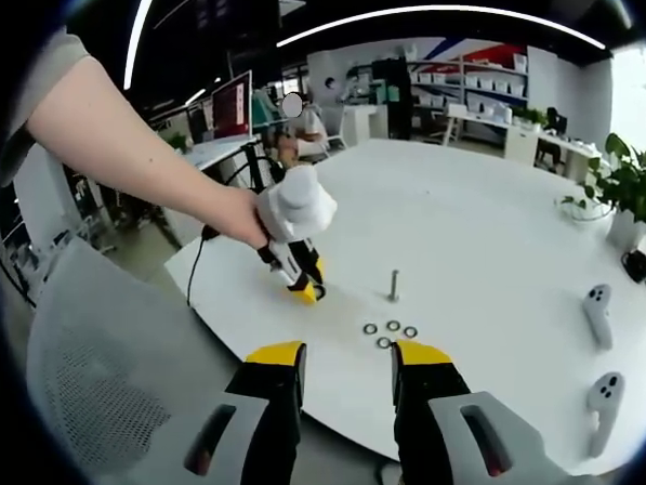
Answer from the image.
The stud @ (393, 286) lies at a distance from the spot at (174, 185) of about 11.8 inches.
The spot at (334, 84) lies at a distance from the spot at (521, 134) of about 171.6 inches.
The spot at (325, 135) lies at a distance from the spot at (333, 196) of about 90.6 inches.
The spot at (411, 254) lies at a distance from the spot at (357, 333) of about 7.3 inches.
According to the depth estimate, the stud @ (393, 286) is 12.0 inches from the camera.
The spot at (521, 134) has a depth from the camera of 67.7 inches.
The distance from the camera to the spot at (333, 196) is 24.9 inches.
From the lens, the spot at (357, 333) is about 11.4 inches away.
